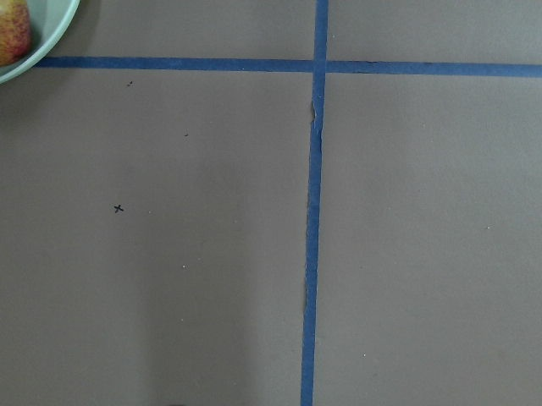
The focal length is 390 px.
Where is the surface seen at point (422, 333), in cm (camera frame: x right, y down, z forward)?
(12.6, 11.1, 32.8)

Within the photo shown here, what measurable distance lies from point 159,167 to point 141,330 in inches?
5.55

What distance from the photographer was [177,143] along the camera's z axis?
1.093 feet

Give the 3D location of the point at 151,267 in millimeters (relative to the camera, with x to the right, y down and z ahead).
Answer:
(-104, 57, 336)

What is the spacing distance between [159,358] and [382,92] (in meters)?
0.29

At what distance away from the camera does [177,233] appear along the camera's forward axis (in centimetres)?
33.5

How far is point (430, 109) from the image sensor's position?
32.5 cm

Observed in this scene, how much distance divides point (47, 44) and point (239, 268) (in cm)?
23.3

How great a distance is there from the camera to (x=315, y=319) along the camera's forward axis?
33.1cm

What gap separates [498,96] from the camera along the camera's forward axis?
32.3cm

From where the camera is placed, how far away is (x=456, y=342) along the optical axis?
32.7cm

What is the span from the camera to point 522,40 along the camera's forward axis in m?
0.32

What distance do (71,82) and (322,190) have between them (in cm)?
23.4

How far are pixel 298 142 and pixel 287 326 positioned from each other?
15.6 centimetres

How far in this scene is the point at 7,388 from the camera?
1.124 feet

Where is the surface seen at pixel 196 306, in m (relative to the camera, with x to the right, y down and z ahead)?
(-0.064, 0.090, 0.335)

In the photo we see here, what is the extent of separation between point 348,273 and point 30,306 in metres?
0.28

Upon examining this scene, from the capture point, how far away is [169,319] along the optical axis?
1.103ft
